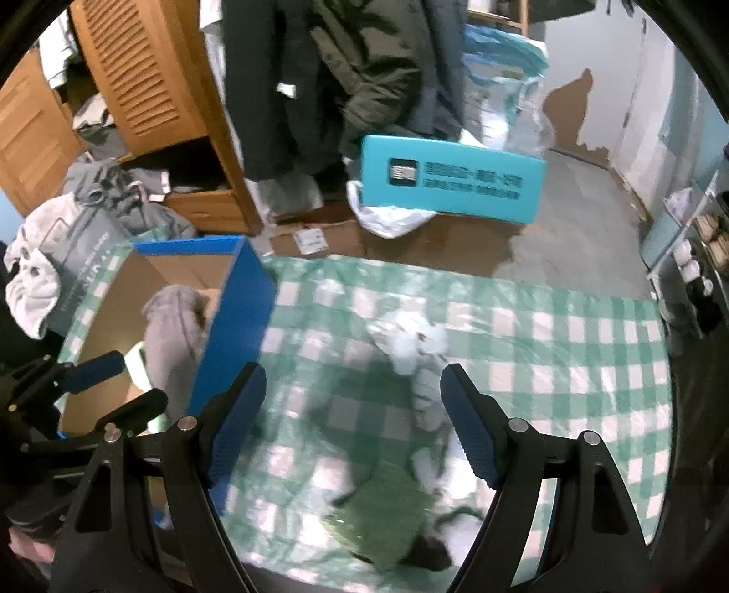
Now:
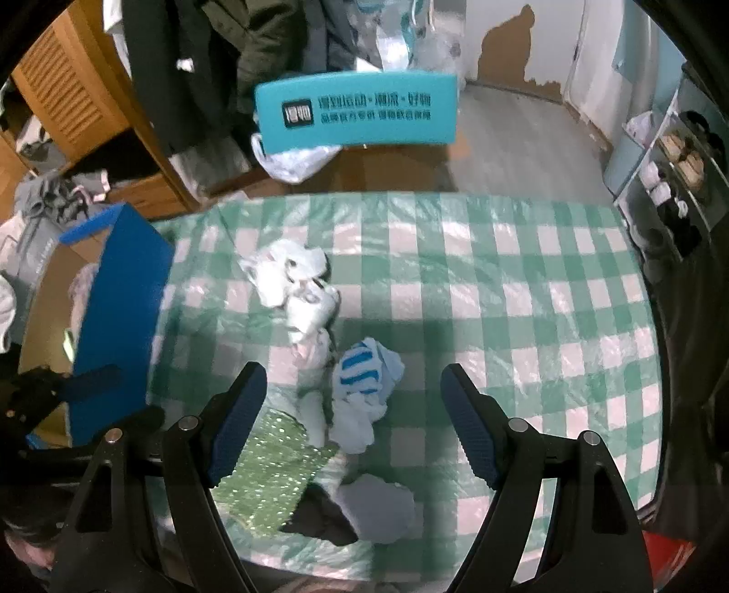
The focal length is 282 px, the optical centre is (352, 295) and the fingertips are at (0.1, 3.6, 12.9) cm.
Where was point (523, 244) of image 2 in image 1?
[588, 334]
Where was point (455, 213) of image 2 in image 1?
[542, 304]
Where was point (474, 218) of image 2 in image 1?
[556, 309]
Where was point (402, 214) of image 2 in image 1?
[503, 299]
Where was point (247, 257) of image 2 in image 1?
[372, 321]
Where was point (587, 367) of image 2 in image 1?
[619, 435]
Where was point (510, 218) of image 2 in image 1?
[581, 311]
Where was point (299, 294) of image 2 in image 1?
[428, 367]
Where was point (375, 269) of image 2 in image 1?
[480, 347]
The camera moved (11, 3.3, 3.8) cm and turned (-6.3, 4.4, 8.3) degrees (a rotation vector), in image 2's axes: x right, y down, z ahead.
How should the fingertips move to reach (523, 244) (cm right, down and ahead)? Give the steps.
In image 1: (588, 334)
Lens distortion: too large to triangulate
Depth by eye: about 27.2 cm
Right of the camera: about 19.3 cm
Down from the camera: about -5.7 cm
From the fingertips = (right, down, depth) - fingertips = (19.3, -5.7, 27.2) - (0.1, 3.6, 12.9) = (19.2, -9.3, 14.3) cm
Between the fingers? no
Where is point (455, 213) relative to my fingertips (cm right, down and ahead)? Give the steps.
In image 1: (542, 304)
Lens distortion: too large to triangulate
Depth by eye: about 28.8 cm
Right of the camera: about 11.3 cm
Down from the camera: about -9.0 cm
From the fingertips = (right, down, depth) - fingertips = (11.3, -9.0, 28.8) - (0.1, 3.6, 12.9) = (11.2, -12.6, 15.9) cm
Between the fingers? no
